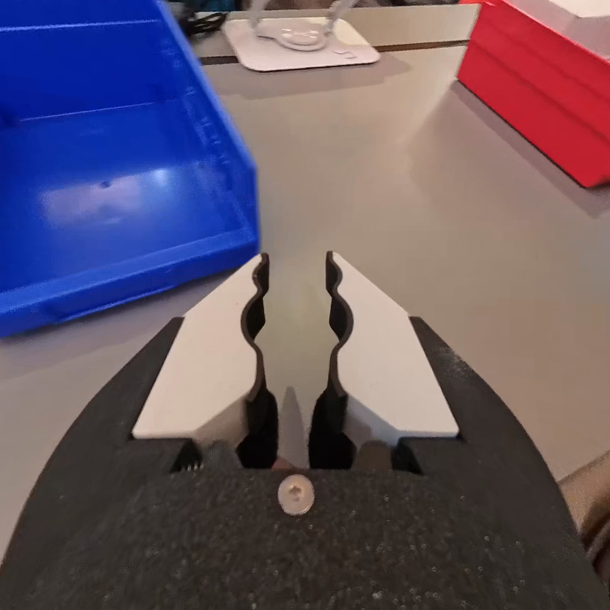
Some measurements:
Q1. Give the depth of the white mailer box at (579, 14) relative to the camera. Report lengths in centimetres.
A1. 33.6 centimetres

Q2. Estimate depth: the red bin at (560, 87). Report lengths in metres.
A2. 0.337 metres

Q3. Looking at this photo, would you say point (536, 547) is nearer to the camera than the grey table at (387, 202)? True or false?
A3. true

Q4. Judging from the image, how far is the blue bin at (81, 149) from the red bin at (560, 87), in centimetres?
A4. 54.1 centimetres

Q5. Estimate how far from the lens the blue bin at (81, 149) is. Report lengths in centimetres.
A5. 29.7 centimetres

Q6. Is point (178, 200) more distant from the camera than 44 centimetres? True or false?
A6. false

